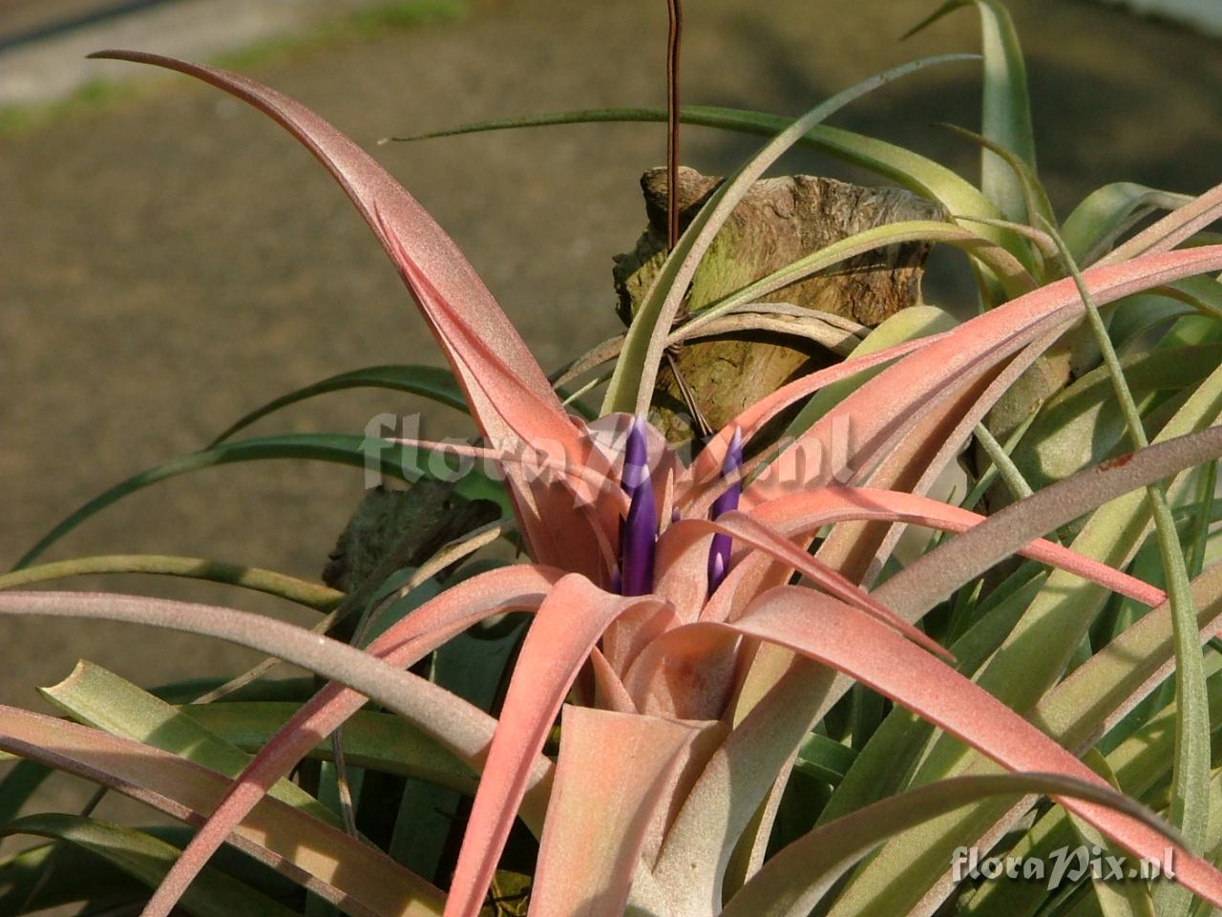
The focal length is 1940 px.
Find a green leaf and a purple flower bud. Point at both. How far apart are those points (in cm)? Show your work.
Green leaf: at (815, 139), depth ≈ 46.1 cm
Purple flower bud: at (638, 516), depth ≈ 34.6 cm
Offset across the image ≈ 9.6 cm
Depth offset = 46.1 − 34.6 = 11.5 cm
Distance = √(offset across the image² + depth offset²) = √(9.6² + 11.5²) = 15.0 cm
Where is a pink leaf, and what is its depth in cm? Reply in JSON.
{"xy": [443, 307], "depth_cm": 35.9}
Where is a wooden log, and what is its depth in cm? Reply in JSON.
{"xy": [755, 256], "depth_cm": 45.5}
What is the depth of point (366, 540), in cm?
49.0
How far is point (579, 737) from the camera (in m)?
0.328
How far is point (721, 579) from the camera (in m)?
0.356
